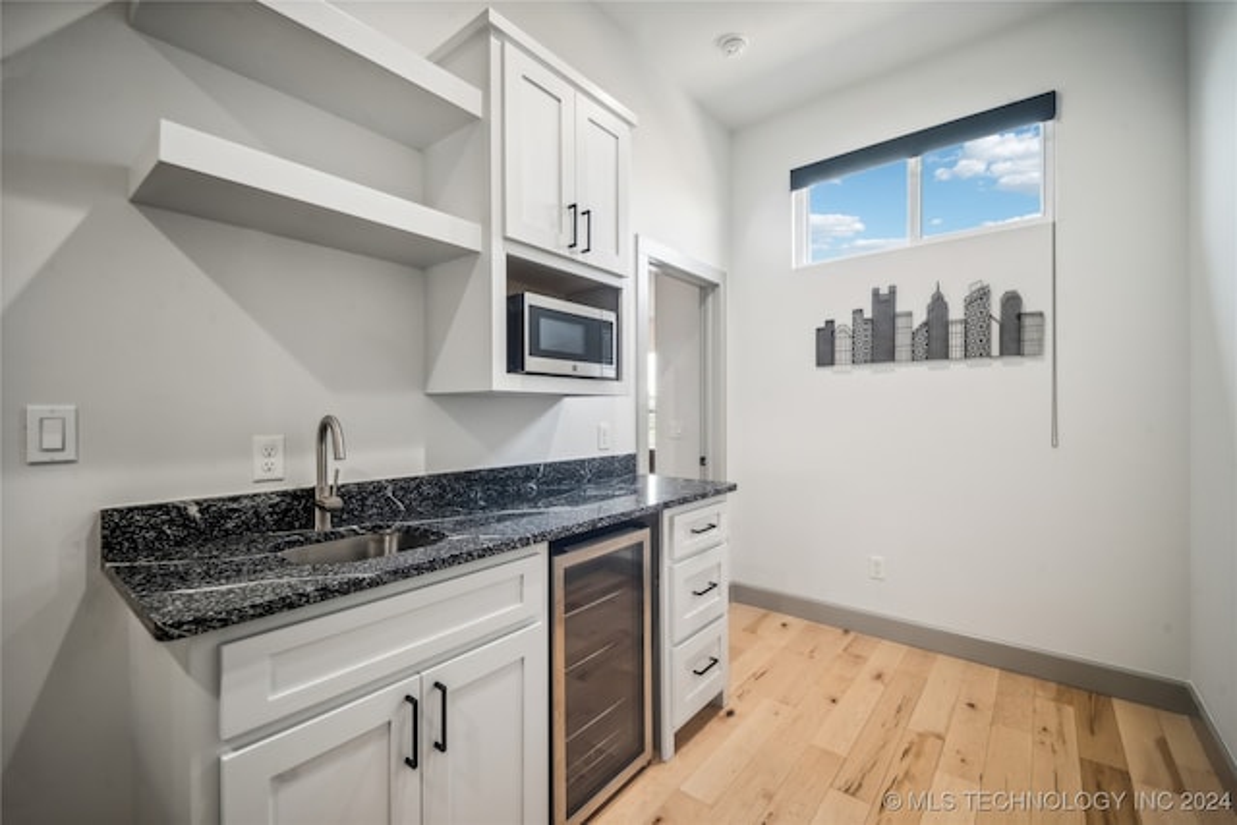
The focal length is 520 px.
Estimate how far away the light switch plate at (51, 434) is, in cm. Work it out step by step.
Edges: (51, 404), (51, 463)
True span ≈ 12.3 cm
Span in the image = 463 - 404 = 59 px
Distance = focal length * true span / span in the image = 520 * 12.3 / 59 = 108.4 cm
